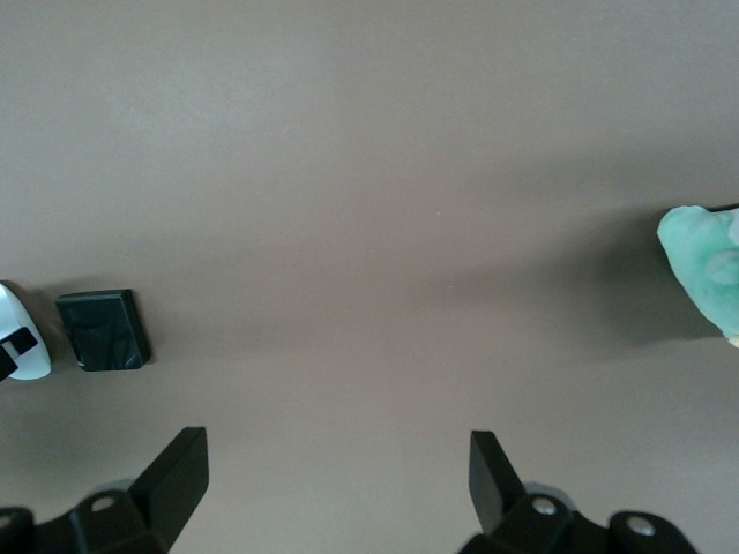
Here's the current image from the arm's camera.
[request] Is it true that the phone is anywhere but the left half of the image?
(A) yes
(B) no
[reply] B
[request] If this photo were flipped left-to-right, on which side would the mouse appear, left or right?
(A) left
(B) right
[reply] B
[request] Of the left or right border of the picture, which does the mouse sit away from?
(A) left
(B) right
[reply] B
